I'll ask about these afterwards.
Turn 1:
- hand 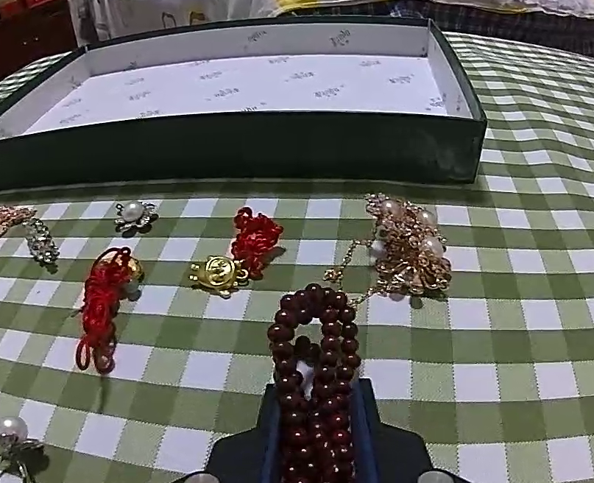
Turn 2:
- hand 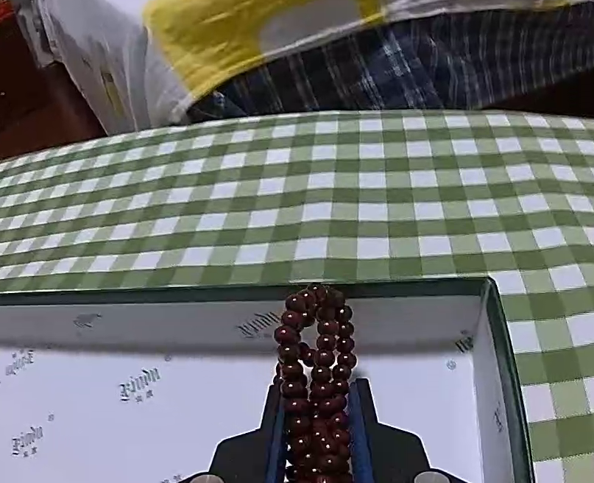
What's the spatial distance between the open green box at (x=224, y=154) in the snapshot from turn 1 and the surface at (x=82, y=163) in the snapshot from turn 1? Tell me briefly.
It comes to 8.5cm.
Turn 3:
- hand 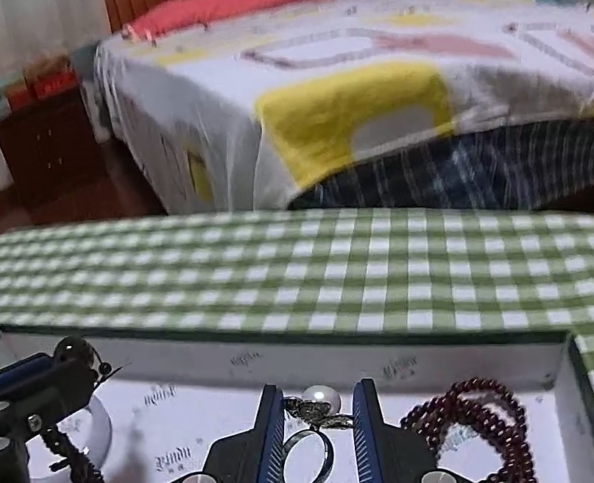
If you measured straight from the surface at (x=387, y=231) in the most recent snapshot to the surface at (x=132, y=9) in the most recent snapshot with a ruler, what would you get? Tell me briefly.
approx 225.9cm
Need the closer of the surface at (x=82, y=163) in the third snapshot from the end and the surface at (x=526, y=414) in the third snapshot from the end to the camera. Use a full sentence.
It looks like the surface at (x=526, y=414) in the third snapshot from the end is nearer.
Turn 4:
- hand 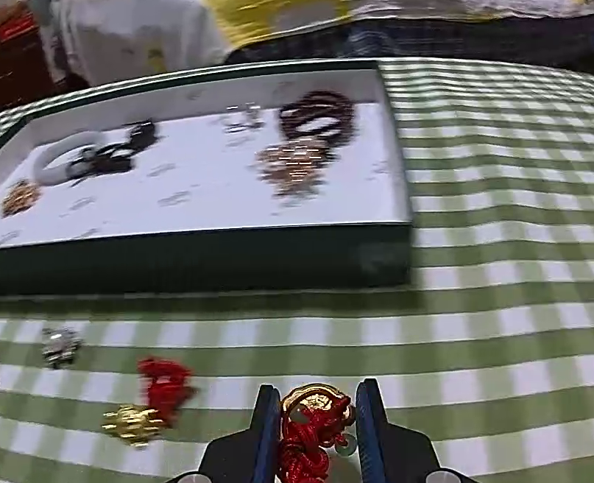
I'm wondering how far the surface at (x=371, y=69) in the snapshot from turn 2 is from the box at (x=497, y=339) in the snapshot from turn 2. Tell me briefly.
It comes to 36.1cm.
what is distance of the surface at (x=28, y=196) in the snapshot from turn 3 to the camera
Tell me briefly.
Around 188.4cm.
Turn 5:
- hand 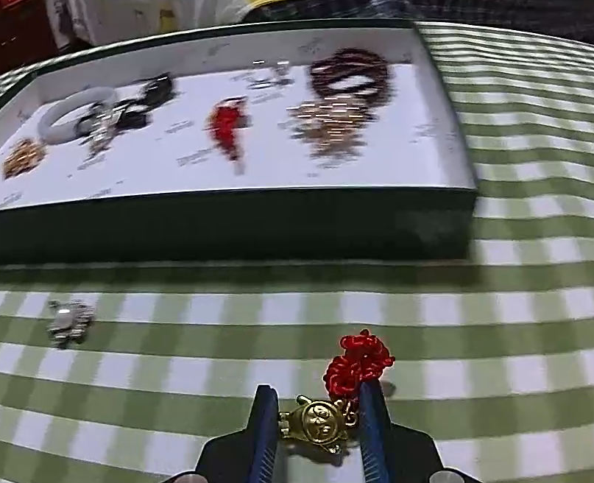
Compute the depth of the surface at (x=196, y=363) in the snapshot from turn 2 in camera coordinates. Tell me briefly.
Estimated at 16.4cm.
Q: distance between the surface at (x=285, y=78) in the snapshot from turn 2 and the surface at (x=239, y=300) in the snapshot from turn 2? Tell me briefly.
Straight line: 29.0cm.
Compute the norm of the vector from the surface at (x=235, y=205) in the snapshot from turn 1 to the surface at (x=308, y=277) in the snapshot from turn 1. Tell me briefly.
Around 5.9cm.
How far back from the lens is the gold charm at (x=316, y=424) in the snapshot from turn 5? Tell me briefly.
The depth is 12.0cm.
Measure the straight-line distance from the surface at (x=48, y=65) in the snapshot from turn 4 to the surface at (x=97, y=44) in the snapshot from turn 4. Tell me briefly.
Best guess: 103.1cm.
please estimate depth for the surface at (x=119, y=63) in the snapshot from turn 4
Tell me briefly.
Roughly 97.0cm.
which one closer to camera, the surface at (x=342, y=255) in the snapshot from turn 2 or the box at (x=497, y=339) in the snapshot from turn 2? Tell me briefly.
It's the box at (x=497, y=339) in the snapshot from turn 2.
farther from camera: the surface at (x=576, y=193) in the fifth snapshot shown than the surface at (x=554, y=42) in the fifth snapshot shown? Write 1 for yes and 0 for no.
0
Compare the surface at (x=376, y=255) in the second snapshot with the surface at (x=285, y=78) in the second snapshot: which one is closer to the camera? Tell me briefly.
Closer: the surface at (x=376, y=255) in the second snapshot
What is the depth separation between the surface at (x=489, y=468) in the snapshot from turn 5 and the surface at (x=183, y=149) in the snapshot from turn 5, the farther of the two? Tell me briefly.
Roughly 14.0cm farther from the camera.
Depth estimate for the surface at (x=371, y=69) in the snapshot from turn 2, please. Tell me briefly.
Looks like 42.1cm.
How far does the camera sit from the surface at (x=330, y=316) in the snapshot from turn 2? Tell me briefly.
Roughly 13.4cm from the viewpoint.
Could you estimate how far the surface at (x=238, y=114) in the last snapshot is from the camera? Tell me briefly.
Estimated at 26.0cm.
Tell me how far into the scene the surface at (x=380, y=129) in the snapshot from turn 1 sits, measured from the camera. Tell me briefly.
Its depth is about 19.6cm.
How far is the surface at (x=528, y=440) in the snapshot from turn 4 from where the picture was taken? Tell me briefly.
Close to 13.1cm.
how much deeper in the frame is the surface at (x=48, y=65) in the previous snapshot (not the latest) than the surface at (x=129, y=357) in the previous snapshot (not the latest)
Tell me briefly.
Depth difference is 169.6cm.
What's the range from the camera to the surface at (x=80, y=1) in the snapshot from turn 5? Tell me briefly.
It's roughly 140.2cm from the lens.
